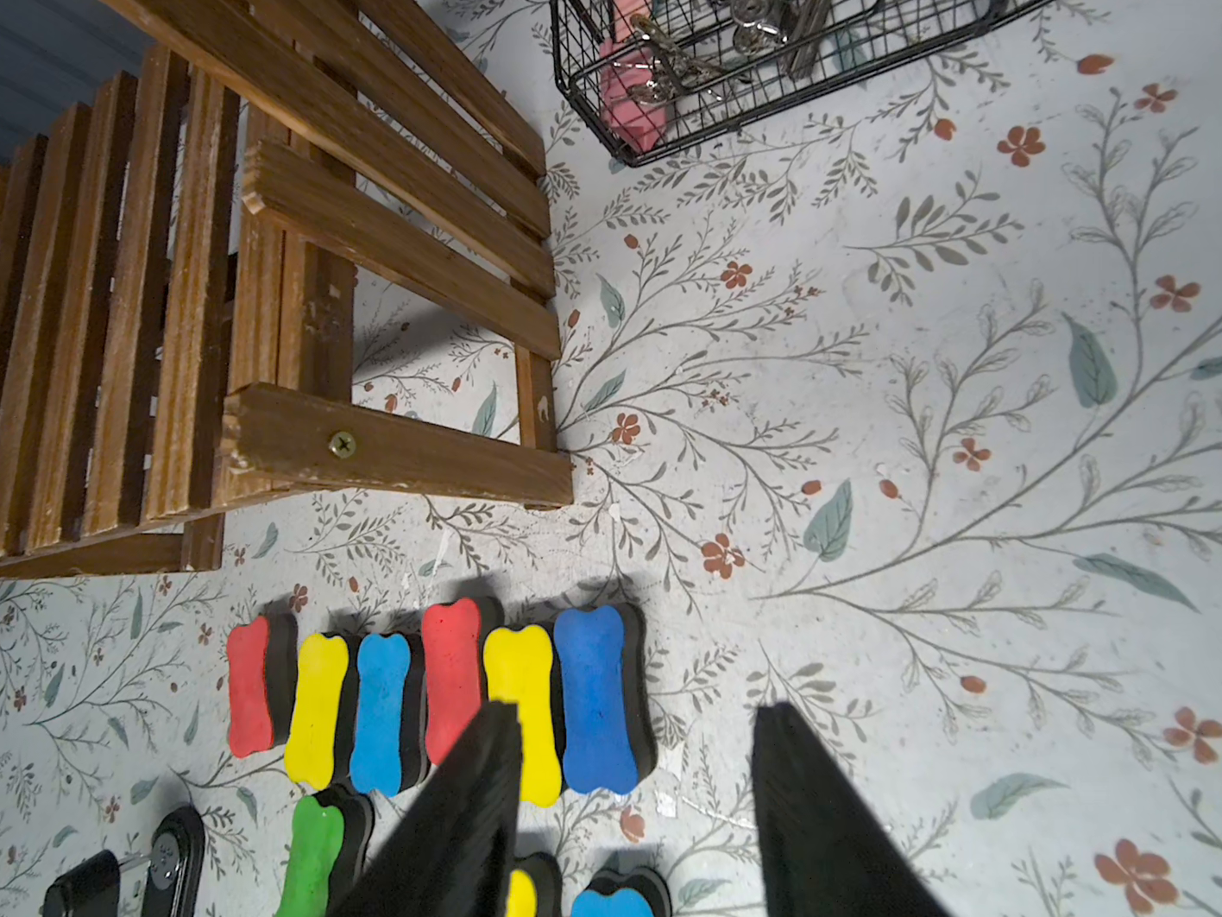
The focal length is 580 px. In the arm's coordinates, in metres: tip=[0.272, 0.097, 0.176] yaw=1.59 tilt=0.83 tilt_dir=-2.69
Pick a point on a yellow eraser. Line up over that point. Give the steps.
Yellow eraser: at (514, 650)
Where the gripper would land: (813, 636)
Offset right in the picture ≈ -0.136 m
Offset up in the picture ≈ -0.010 m
Picture right, in the arm's axes = (cos(yaw), sin(yaw)) = (cos(1.59), sin(1.59)) = (-0.019, 1.000)
Picture up, in the arm's axes = (-sin(yaw), cos(yaw)) = (-1.000, -0.019)
Move = offset right · picture right + offset up · picture up = -0.136 · (-0.019, 1.000) + (-0.010) · (-1.000, -0.019) = (0.013, -0.136) m
Target = tip + move = (0.272, 0.097) + (0.013, -0.136) = (0.285, -0.039) m
Length of the move = √(0.013² + (-0.136)²) = 0.137 m
Lined up to begin with (within 0.02 m)? 0.137 ≥ 0.02, so no
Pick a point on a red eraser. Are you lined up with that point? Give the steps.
Red eraser: at (456, 624)
Where the gripper would land: (813, 636)
Offset right in the picture ≈ -0.173 m
Offset up in the picture ≈ -0.002 m
Picture right, in the arm's axes = (cos(yaw), sin(yaw)) = (cos(1.59), sin(1.59)) = (-0.019, 1.000)
Picture up, in the arm's axes = (-sin(yaw), cos(yaw)) = (-1.000, -0.019)
Move = offset right · picture right + offset up · picture up = -0.173 · (-0.019, 1.000) + (-0.002) · (-1.000, -0.019) = (0.005, -0.173) m
Target = tip + move = (0.272, 0.097) + (0.005, -0.173) = (0.277, -0.076) m
Length of the move = √(0.005² + (-0.173)²) = 0.173 m
Lined up (within 0.02 m)? 0.173 ≥ 0.02, so no
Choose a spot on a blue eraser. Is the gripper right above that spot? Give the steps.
Blue eraser: at (387, 762)
Where the gripper would land: (813, 636)
Offset right in the picture ≈ -0.212 m
Offset up in the picture ≈ -0.065 m
Picture right, in the arm's axes = (cos(yaw), sin(yaw)) = (cos(1.59), sin(1.59)) = (-0.019, 1.000)
Picture up, in the arm's axes = (-sin(yaw), cos(yaw)) = (-1.000, -0.019)
Move = offset right · picture right + offset up · picture up = -0.212 · (-0.019, 1.000) + (-0.065) · (-1.000, -0.019) = (0.069, -0.211) m
Target = tip + move = (0.272, 0.097) + (0.069, -0.211) = (0.341, -0.114) m
Length of the move = √(0.069² + (-0.211)²) = 0.222 m
Lined up (within 0.02 m)? 0.222 ≥ 0.02, so no
